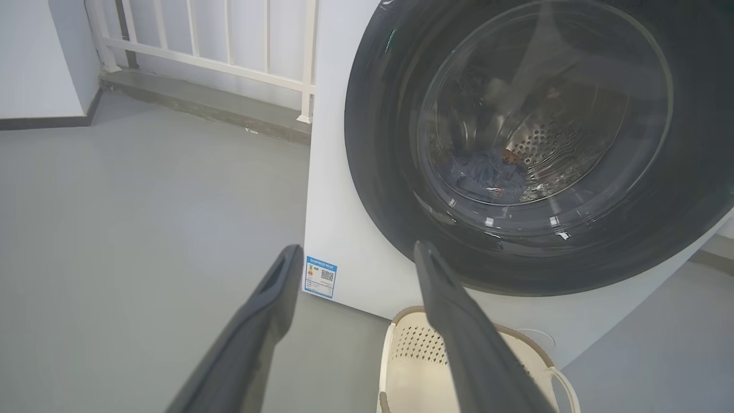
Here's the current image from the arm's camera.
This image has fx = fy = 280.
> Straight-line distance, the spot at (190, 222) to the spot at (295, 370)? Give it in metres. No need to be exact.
Around 0.52 metres.
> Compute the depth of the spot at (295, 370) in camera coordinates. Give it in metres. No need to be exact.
Around 0.51 metres.
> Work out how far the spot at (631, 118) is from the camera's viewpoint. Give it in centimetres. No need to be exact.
Around 34 centimetres.
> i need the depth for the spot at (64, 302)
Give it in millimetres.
Around 540 millimetres.
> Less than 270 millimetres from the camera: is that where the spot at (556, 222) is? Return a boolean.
False
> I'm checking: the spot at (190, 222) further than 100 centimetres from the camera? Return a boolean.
False
